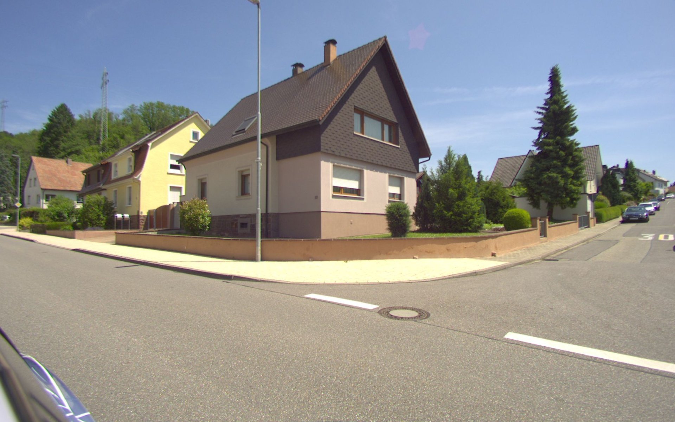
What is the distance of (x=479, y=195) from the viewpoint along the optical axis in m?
17.3

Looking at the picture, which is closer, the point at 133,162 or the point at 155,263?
the point at 155,263

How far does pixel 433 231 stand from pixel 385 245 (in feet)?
26.1

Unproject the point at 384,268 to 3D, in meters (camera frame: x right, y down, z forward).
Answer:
(1.42, 1.53, 9.46)

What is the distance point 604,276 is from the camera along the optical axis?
8.21m

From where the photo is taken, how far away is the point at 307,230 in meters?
14.9

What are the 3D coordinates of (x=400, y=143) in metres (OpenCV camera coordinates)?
(3.69, -3.48, 18.97)

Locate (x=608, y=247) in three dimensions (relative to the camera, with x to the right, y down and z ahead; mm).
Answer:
(12235, 1636, 15516)

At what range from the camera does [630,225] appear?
2958cm

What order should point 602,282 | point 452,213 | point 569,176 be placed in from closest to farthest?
point 602,282
point 452,213
point 569,176

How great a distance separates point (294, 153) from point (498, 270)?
9521mm

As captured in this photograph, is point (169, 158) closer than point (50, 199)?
Yes

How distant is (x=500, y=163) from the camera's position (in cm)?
5867

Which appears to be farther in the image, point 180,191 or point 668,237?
point 180,191

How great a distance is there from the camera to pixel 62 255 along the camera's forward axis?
15.3 meters

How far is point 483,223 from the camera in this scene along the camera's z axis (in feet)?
54.7

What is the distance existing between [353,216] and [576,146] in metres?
23.8

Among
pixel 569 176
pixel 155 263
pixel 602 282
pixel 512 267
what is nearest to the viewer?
pixel 602 282

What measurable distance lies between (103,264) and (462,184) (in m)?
15.0

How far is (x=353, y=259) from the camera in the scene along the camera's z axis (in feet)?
34.8

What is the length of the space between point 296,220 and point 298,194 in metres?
1.12

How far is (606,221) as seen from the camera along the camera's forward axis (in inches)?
1232

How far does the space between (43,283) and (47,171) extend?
65.7 m
